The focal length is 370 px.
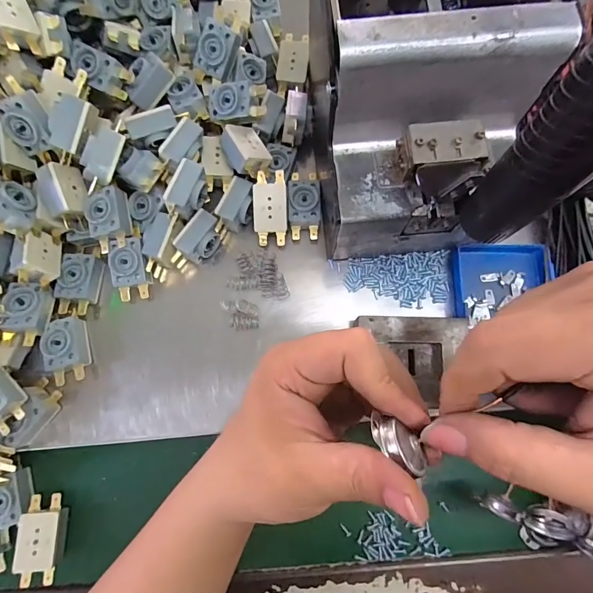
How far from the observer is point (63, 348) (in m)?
0.28

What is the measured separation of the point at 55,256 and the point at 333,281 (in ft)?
0.71

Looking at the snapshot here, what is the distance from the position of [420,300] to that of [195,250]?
182mm

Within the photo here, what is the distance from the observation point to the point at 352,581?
10.83 inches

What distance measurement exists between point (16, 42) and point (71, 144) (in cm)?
7.7

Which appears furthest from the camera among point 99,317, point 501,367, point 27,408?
point 99,317

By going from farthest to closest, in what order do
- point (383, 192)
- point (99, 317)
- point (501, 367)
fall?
point (99, 317), point (383, 192), point (501, 367)

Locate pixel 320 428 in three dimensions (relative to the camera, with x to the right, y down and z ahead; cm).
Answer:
(1.1, 6.0, 16.9)

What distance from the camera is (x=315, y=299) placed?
0.30m

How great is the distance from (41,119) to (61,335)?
0.15 metres

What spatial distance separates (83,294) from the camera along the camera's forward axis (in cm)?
28.9

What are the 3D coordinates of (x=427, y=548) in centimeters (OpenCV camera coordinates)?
(9.8, 18.9, 28.0)

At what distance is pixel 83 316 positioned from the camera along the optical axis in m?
0.30

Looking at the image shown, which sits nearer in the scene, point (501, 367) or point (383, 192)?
point (501, 367)

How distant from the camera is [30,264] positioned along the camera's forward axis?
0.27 m

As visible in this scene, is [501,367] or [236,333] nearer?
[501,367]

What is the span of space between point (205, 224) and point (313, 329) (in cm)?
11.9

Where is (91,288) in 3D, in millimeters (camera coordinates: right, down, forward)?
(-162, -6, 296)

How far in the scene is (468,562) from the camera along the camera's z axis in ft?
0.90

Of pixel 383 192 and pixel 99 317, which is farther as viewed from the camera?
pixel 99 317

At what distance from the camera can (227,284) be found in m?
0.31

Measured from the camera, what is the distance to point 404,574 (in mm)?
275

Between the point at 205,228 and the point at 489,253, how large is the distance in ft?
0.74
